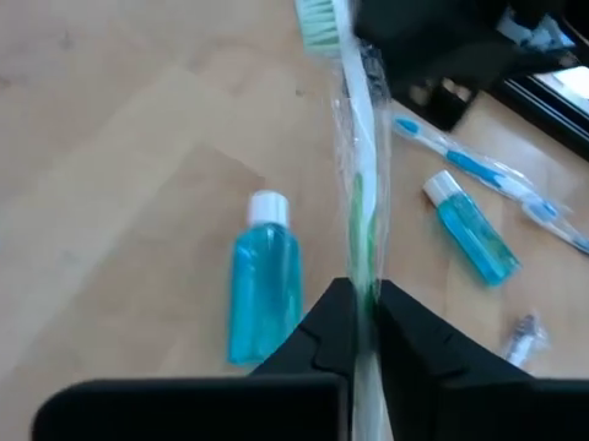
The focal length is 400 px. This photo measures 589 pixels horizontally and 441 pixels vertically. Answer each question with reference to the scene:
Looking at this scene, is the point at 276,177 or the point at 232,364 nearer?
the point at 232,364

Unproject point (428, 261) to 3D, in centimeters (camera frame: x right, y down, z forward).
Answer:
(9.2, 2.8, 26.5)

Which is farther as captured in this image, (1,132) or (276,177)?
(276,177)

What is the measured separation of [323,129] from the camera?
11.71 inches

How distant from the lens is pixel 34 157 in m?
0.204

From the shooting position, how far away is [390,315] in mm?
81

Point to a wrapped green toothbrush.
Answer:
(352, 210)

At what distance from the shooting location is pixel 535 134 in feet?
1.429

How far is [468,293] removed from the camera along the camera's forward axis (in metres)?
0.263

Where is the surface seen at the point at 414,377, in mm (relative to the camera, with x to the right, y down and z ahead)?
(21, 27, 66)

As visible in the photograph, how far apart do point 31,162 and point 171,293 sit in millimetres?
94

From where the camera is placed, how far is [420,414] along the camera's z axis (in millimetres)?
64

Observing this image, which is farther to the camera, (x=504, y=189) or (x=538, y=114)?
(x=538, y=114)

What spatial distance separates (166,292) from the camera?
0.192m

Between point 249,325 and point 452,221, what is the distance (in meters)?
0.174

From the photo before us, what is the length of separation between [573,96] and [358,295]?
1.783ft

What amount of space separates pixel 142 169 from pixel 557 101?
0.478 meters

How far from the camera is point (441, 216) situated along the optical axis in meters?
0.289
